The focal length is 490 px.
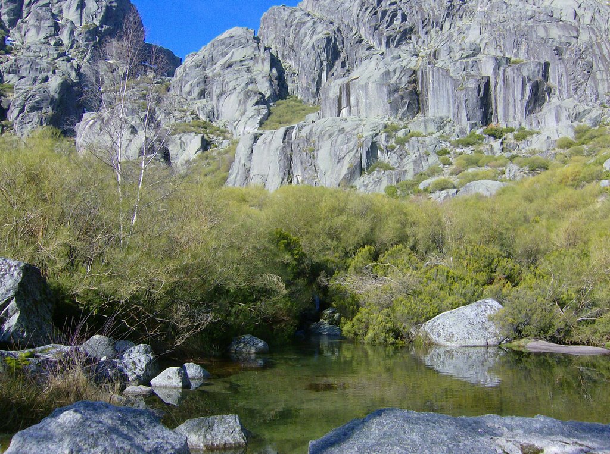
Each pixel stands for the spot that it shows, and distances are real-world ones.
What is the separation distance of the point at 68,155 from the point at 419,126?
48.2 metres

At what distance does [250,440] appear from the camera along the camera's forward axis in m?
7.47

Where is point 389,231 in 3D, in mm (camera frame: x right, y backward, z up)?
(4612, -26562, -259)

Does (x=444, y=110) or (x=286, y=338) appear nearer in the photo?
(x=286, y=338)

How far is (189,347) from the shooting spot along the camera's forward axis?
13.9m

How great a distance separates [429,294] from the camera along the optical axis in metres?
18.8

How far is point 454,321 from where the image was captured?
17.3m

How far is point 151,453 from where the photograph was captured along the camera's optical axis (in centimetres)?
488

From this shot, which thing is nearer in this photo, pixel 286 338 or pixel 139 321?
pixel 139 321

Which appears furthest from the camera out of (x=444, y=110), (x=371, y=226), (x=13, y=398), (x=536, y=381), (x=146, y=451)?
(x=444, y=110)

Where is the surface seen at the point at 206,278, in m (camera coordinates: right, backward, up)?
(-2.81, -13.95, -1.46)

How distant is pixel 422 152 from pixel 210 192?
126ft

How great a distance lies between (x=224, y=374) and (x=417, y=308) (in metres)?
8.37

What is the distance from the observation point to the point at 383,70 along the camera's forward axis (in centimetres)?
6344

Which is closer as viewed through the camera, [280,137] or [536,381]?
[536,381]

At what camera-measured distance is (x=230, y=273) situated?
1447cm

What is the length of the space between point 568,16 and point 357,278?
57.4 metres

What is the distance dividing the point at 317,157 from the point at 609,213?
120 ft

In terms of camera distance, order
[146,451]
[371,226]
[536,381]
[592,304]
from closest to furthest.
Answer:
[146,451] < [536,381] < [592,304] < [371,226]

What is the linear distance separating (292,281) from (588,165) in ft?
82.9

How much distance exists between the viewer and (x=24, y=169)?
11523mm

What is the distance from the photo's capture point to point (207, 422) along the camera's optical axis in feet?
23.7

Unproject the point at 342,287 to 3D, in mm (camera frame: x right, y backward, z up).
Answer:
(1633, -21438, -2638)
